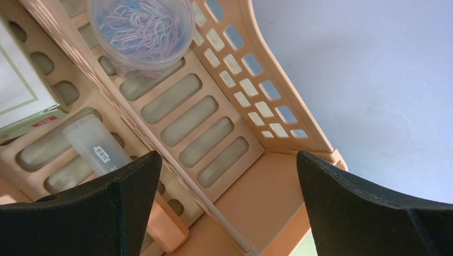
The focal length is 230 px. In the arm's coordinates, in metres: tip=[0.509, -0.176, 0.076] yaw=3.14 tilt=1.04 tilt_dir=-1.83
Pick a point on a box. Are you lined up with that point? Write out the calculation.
Box: pixel (32, 106)
Going straight down, the gripper lands at: (196, 154)
Error right in the image ≈ -0.122 m
Error up in the image ≈ 0.034 m
Image right, in the arm's axes = (cos(yaw), sin(yaw)) = (cos(3.14), sin(3.14)) = (-1.000, 0.002)
Image up, in the arm's axes = (-sin(yaw), cos(yaw)) = (-0.002, -1.000)
Move = error right × image right + error up × image up = -0.122 × (-1.000, 0.002) + 0.034 × (-0.002, -1.000) = (0.122, -0.034) m
Target = tip + move = (0.509, -0.176) + (0.122, -0.034) = (0.631, -0.210) m
Distance to move = √(0.122² + (-0.034)²) = 0.127 m
Lined up (within 0.02 m)? 0.127 ≥ 0.02, so no
